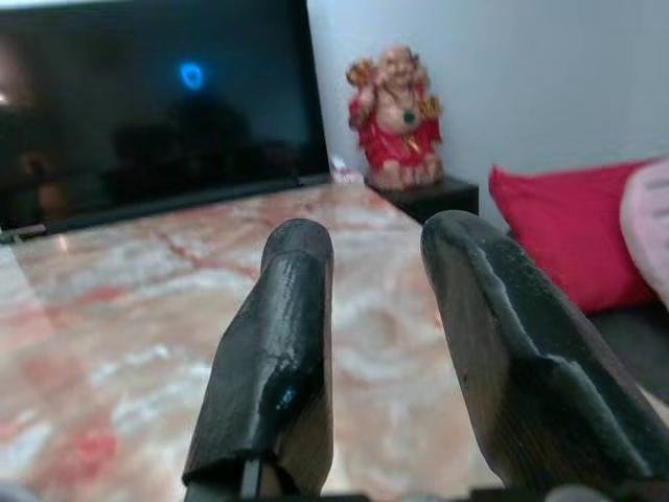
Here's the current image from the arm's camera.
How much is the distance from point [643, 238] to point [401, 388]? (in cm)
approx. 68.7 cm
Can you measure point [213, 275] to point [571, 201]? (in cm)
approx. 73.1 cm
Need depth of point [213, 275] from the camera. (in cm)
approx. 50.7 cm
